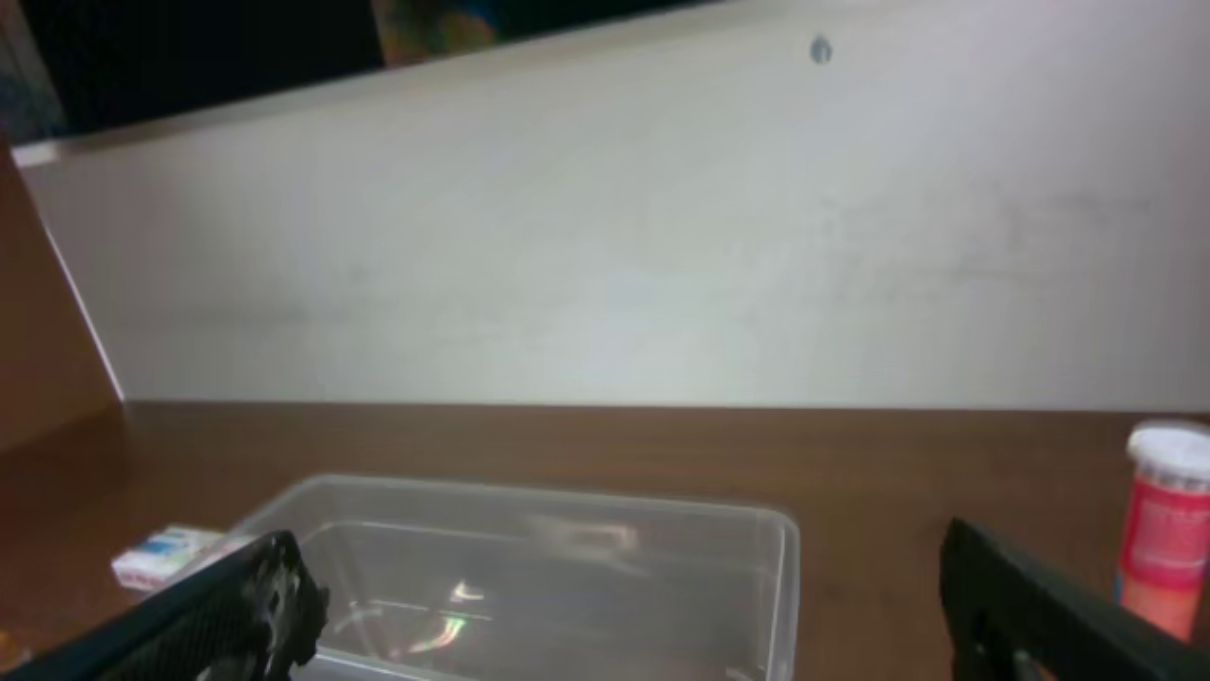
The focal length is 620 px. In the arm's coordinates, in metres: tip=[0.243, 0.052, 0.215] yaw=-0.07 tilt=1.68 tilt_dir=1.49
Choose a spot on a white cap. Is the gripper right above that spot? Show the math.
White cap: pixel (1169, 443)
Spot straight below the gripper: below the picture
Offset right in the picture ≈ 0.227 m
Offset up in the picture ≈ 0.152 m
Picture right, in the arm's axes = (cos(yaw), sin(yaw)) = (cos(-0.07), sin(-0.07)) = (0.998, -0.070)
Picture up, in the arm's axes = (-sin(yaw), cos(yaw)) = (0.070, 0.998)
Move = offset right × picture right + offset up × picture up = 0.227 × (0.998, -0.070) + 0.152 × (0.070, 0.998) = (0.237, 0.136) m
Goal = tip + move = (0.243, 0.052) + (0.237, 0.136) = (0.480, 0.188) m
Distance to move = √(0.237² + 0.136²) = 0.273 m
Lined up (within 0.02 m)? 0.273 ≥ 0.02, so no
